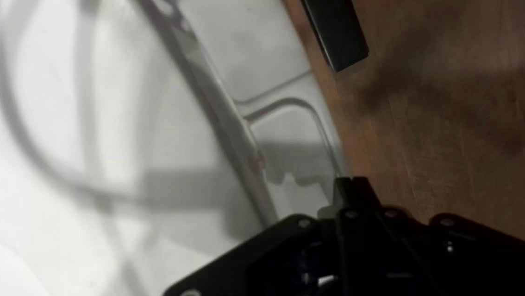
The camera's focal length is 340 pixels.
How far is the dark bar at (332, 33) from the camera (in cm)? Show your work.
True span ~ 9.0 cm
Edge pixels: (317, 40), (360, 22)
Apparent span = sqrt((360 - 317)**2 + (40 - 22)**2) = 47 px
Distance from the camera = focal length * true span / apparent span = 340 * 9.0 / 47 = 65.1 cm
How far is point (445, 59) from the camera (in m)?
0.781
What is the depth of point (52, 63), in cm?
13.6
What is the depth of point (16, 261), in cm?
15.6
